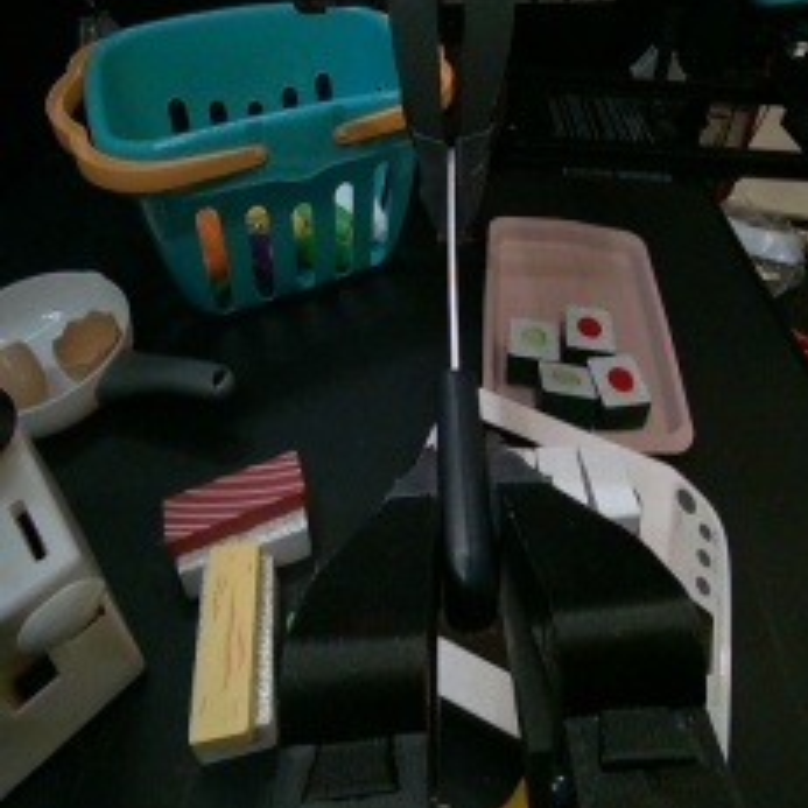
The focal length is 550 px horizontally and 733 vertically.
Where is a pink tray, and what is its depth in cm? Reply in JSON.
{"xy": [536, 267], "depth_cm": 45.6}
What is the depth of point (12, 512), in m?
0.204
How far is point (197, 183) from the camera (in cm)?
30.5
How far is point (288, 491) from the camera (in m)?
0.278
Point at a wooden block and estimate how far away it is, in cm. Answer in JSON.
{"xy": [222, 715], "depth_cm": 22.0}
